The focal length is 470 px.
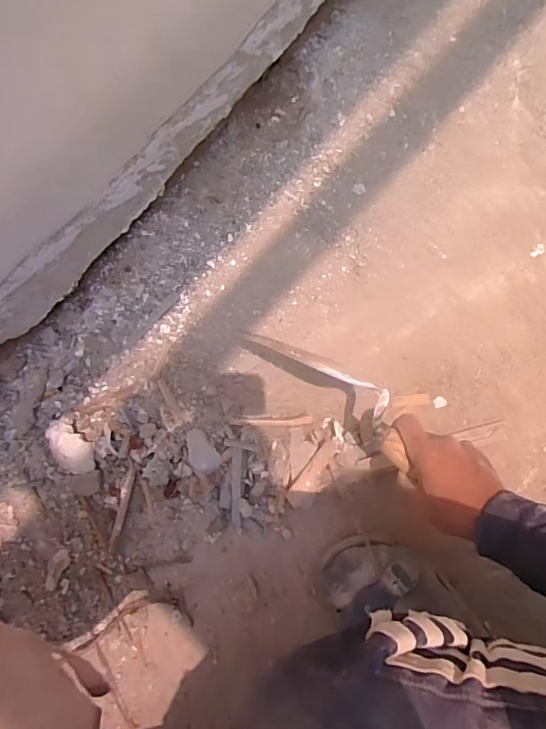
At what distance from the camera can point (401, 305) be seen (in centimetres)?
61.0

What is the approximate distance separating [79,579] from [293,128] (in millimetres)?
659

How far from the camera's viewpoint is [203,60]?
0.490m

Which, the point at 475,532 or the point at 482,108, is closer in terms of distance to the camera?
the point at 475,532

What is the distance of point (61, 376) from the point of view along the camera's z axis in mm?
622

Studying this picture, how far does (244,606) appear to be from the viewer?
567 millimetres

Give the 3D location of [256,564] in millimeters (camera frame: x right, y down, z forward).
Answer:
(-21, 250, 585)

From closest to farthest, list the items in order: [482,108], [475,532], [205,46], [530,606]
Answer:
1. [475,532]
2. [205,46]
3. [530,606]
4. [482,108]

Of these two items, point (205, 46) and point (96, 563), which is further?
point (96, 563)

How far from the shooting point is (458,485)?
426mm

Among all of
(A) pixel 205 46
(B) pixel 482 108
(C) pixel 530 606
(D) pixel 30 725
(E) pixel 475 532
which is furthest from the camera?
(B) pixel 482 108

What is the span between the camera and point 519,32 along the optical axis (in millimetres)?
648

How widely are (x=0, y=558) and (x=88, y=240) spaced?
1.361 feet

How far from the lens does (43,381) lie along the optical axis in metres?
0.614

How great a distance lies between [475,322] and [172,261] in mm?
408

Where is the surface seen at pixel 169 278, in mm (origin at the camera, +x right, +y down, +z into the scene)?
(-140, -115, 631)

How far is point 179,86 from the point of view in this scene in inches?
19.23

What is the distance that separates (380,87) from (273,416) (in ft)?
1.575

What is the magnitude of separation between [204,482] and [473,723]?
0.401 m

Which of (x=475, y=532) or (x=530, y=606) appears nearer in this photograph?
(x=475, y=532)

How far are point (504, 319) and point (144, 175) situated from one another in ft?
1.563

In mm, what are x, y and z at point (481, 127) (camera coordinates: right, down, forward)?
(281, -320, 633)

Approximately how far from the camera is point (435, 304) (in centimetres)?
60.6
